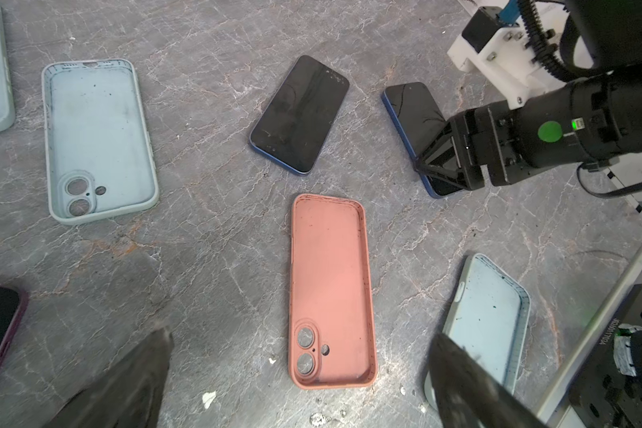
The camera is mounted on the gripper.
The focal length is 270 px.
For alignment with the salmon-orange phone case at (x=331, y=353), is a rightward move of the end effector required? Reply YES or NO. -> YES
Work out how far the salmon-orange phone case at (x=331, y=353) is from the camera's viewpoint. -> 22.5 centimeters
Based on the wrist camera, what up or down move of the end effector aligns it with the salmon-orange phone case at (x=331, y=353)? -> 12.7 centimeters down
